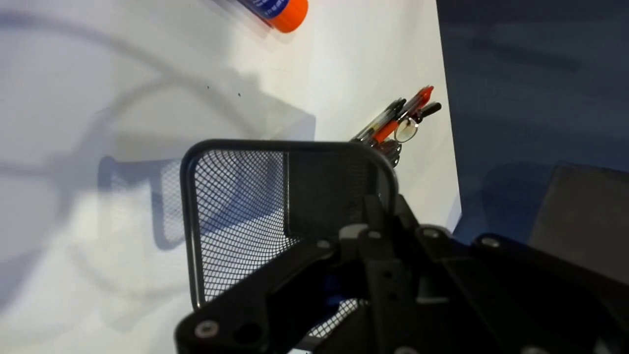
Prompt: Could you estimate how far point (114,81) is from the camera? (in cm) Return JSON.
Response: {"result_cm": 18.4}

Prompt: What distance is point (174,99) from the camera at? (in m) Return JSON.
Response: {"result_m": 0.211}

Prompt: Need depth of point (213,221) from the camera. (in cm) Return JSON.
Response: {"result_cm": 25.3}

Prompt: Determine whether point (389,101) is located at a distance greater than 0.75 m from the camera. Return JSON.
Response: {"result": false}

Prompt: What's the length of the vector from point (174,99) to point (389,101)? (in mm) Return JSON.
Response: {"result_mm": 239}

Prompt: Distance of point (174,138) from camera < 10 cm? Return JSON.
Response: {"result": false}

